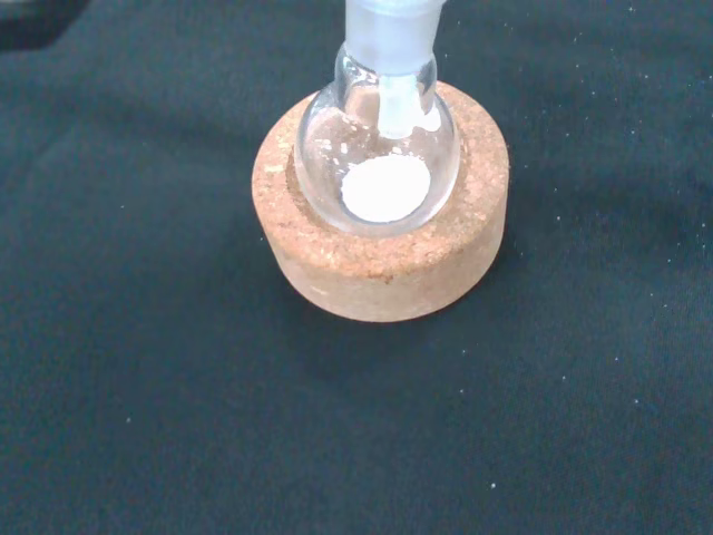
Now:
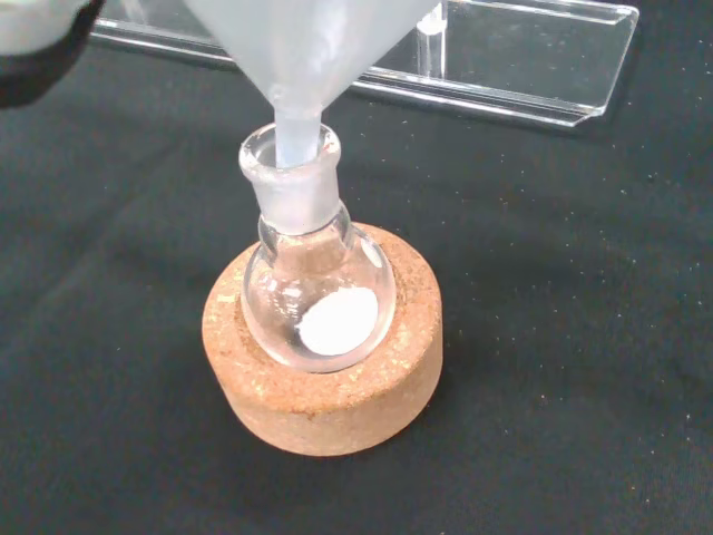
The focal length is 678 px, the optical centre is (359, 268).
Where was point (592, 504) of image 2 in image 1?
[613, 313]
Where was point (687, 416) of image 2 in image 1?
[704, 225]
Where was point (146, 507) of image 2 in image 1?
[175, 351]
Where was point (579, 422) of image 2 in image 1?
[597, 240]
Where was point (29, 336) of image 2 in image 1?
[27, 200]
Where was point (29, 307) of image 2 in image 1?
[22, 171]
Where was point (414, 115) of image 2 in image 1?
out of view
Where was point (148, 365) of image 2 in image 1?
[156, 219]
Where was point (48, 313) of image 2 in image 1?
[43, 176]
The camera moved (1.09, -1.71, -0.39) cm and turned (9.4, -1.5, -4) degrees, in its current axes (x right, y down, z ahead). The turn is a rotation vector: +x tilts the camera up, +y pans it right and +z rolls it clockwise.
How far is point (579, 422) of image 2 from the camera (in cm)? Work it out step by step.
Match in image 1: (597, 240)
Lens distortion: small
With the camera's turn undone = (597, 240) rotated by (-9.4, 1.5, 4) degrees = (617, 370)
Shift in y = 370 - 422 = -52 px
Pixels from centre = 370 - 268 = 102 px
Depth = (focal length · move down - pixels from centre · move ahead) / shift = (678 · (-1.71) - 102 · (-0.39)) / (-52) = (-1159.38 - (-39.78)) / (-52) = -1119.6 / (-52) = 21.5 cm
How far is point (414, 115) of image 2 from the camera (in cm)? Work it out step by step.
Match in image 1: out of view, so can't triangulate
Estimated depth ≈ 33.0 cm
